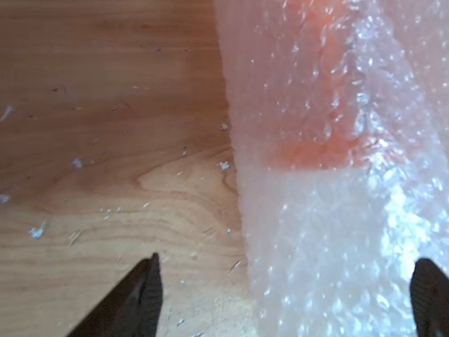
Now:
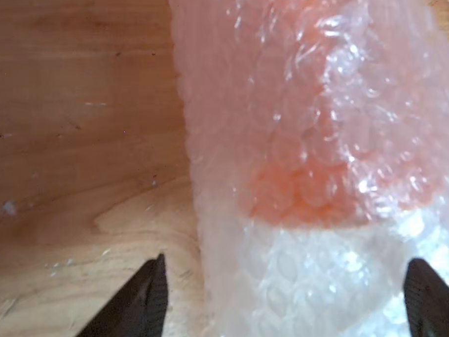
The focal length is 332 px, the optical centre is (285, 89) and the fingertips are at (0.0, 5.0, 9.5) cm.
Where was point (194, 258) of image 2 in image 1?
[215, 218]
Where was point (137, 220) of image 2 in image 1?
[170, 182]
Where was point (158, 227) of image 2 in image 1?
[186, 189]
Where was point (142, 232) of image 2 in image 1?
[174, 192]
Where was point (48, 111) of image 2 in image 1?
[107, 91]
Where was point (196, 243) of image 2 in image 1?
[217, 205]
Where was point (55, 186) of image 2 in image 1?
[110, 149]
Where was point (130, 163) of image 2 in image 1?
[165, 135]
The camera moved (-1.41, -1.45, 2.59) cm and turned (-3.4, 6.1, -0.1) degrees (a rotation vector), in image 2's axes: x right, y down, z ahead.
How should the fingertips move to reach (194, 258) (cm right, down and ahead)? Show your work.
In image 1: (215, 218)
Lens distortion: small
Without the rotation = (215, 218) rotated by (3.4, -6.1, 0.1) degrees = (179, 199)
Shift in y = 199 - 258 = -59 px
Pixels from centre = 199 - 89 = 110 px
Depth = (focal length · move down - pixels from centre · move ahead) / shift = (332 · (-1.45) - 110 · 2.59) / (-59) = (-481.4 - 284.9) / (-59) = -766.3 / (-59) = 13.0 cm
Right of the camera ≈ -3.6 cm
Down from the camera ≈ 6.2 cm
Offset = (right, down, depth) - fingertips = (-3.6, 6.2, 13.0) - (0.0, 5.0, 9.5) = (-3.6, 1.2, 3.5) cm
Would closing now pinch that exact spot? no
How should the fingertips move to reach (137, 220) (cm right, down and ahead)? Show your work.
In image 1: (170, 182)
Lens distortion: small
Without the rotation = (170, 182) rotated by (3.4, -6.1, 0.1) degrees = (131, 164)
Shift in y = 164 - 220 = -56 px
Pixels from centre = 164 - 89 = 75 px
Depth = (focal length · move down - pixels from centre · move ahead) / shift = (332 · (-1.45) - 75 · 2.59) / (-56) = (-481.4 - 194.25) / (-56) = -675.65 / (-56) = 12.1 cm
Right of the camera ≈ -5.4 cm
Down from the camera ≈ 4.5 cm
Offset = (right, down, depth) - fingertips = (-5.4, 4.5, 12.1) - (0.0, 5.0, 9.5) = (-5.4, -0.5, 2.6) cm
Would closing now pinch that exact spot? no
